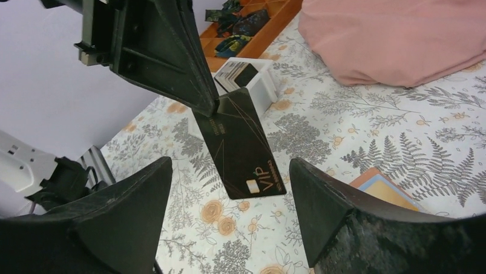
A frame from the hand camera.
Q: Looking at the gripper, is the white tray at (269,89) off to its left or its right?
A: Right!
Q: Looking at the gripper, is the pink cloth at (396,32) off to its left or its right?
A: Right!
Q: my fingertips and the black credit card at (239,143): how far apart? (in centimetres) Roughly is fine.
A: roughly 5 centimetres
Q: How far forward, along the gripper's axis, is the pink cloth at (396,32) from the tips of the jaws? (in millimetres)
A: 303 millimetres.
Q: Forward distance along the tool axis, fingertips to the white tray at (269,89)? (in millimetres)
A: 297 millimetres ahead.
